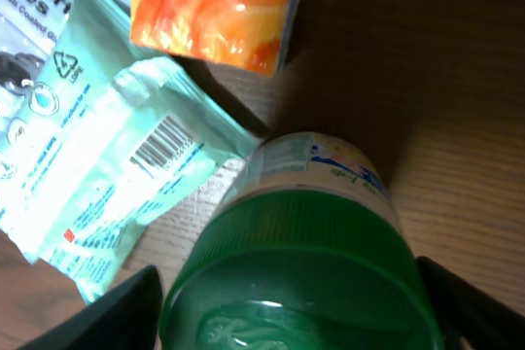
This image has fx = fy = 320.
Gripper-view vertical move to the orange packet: up
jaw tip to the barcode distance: 7 cm
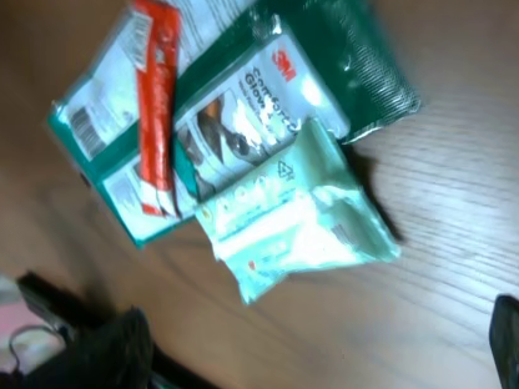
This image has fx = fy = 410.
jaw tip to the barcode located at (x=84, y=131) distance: 31 cm
